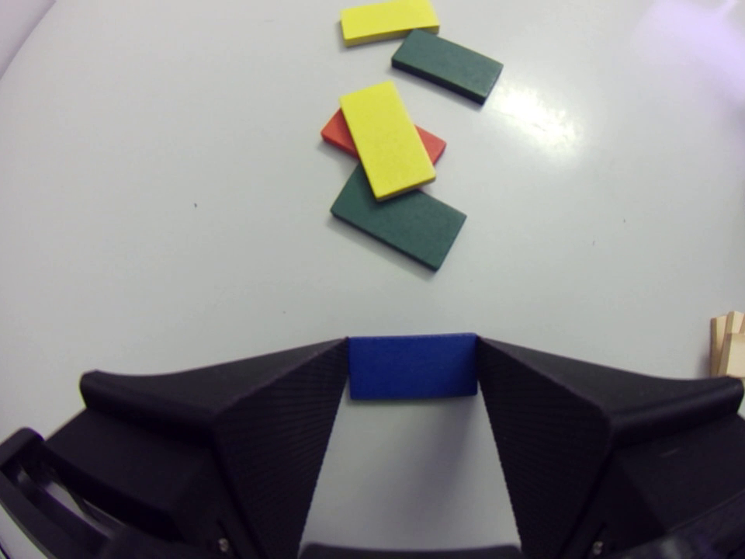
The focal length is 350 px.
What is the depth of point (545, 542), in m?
0.062
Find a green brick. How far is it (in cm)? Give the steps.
Location: (410, 222)
Endpoints: (344, 185), (452, 243)
Size in pixels = √((452 − 344)² + (243 − 185)²) = 123 px
Real size ≈ 4.1 cm
Depth = focal length × real size / size in pixels = 350 × 4.1 / 123 = 11.7 cm
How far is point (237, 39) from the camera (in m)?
0.134
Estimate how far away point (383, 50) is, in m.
0.132
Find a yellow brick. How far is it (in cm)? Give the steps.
Location: (392, 152)
Endpoints: (357, 150), (414, 127)
Size in pixels = √((414 − 357)² + (150 − 127)²) = 61 px
Real size ≈ 2.1 cm
Depth = focal length × real size / size in pixels = 350 × 2.1 / 61 = 12.0 cm
